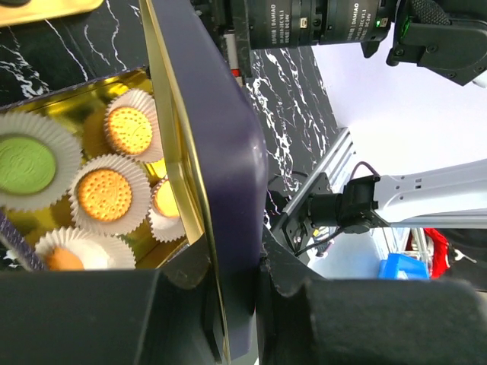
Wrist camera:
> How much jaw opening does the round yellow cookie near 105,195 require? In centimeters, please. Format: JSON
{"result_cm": 4.9}
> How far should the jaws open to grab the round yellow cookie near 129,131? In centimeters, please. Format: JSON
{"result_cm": 4.5}
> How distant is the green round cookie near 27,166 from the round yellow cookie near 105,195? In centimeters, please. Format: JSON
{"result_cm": 6.3}
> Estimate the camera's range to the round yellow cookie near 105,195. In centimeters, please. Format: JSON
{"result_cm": 27.1}
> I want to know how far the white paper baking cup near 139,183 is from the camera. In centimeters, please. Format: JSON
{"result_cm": 29.1}
